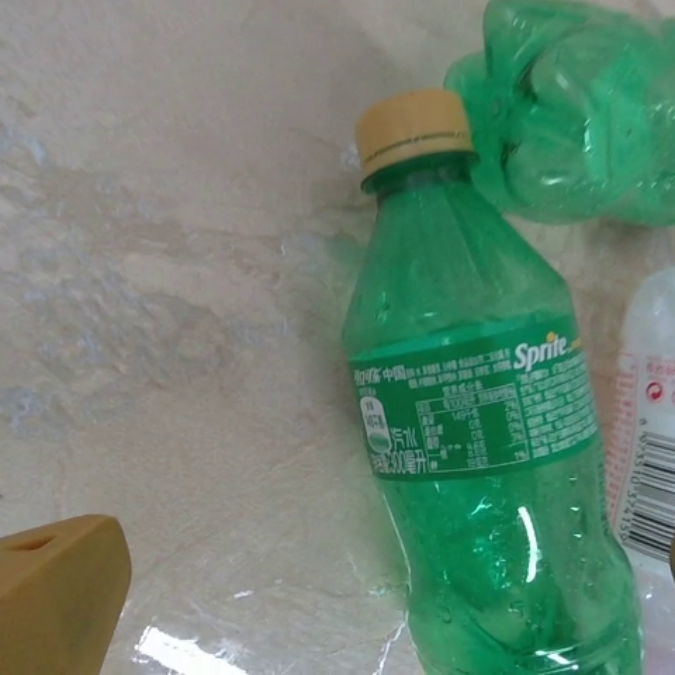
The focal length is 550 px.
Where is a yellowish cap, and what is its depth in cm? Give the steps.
Position in the image: (414, 134)
Endpoints: (358, 149), (466, 112)
Size in pixels = √((466 - 358)² + (149 - 112)²) = 114 px
Actual size ≈ 2.9 cm
Distance = focal length × actual size / size in pixels = 550 × 2.9 / 114 = 14.0 cm
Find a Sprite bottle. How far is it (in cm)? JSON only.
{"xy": [487, 464], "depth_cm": 12.5}
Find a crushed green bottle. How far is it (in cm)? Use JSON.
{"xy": [634, 113], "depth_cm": 14.1}
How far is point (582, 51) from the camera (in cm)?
13.4
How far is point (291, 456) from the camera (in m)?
0.16
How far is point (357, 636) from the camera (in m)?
0.17
